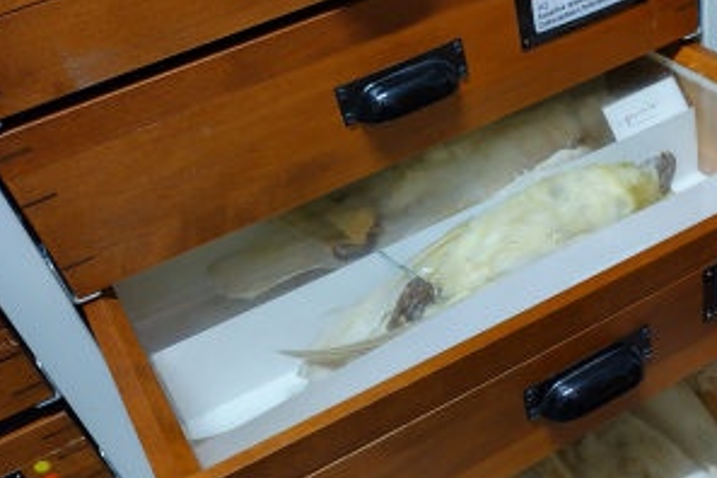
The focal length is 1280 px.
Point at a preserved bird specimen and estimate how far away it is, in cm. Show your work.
Position in the image: (416, 194)
Edge pixels: (213, 281), (599, 107)
Size in pixels = sqrt((599 - 213)^2 + (281 - 107)^2) = 423 px
Real size: about 33.5 cm
Distance = focal length * real size / size in pixels = 1280 * 33.5 / 423 = 101.4 cm
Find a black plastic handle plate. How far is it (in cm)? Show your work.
Position in the image: (404, 85)
Edge pixels: (341, 112), (464, 61)
Size in pixels = sqrt((464 - 341)^2 + (112 - 61)^2) = 133 px
Real size: about 8.8 cm
Distance = focal length * real size / size in pixels = 1280 * 8.8 / 133 = 84.7 cm
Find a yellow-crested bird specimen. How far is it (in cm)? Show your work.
Position in the image: (488, 254)
Edge pixels: (295, 356), (667, 153)
Size in pixels = sqrt((667 - 295)^2 + (356 - 153)^2) = 424 px
Real size: about 31.1 cm
Distance = focal length * real size / size in pixels = 1280 * 31.1 / 424 = 93.9 cm
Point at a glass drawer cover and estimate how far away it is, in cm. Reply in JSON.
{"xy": [442, 249], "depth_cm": 94.2}
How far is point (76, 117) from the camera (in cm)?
76.0
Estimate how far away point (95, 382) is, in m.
0.871
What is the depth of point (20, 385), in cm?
84.7
